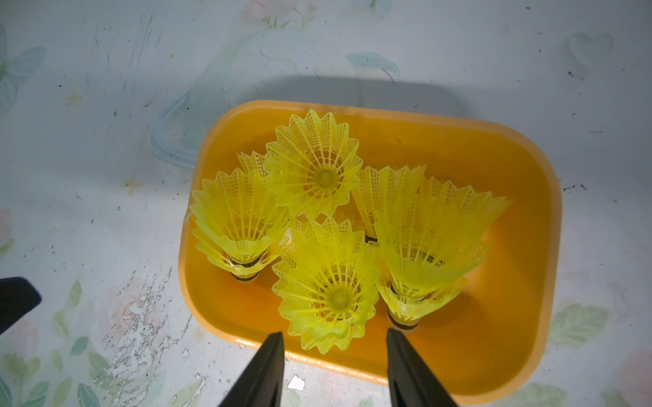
The gap from the gripper tips to the shuttlecock at (313, 164) is around 10.9 centimeters.
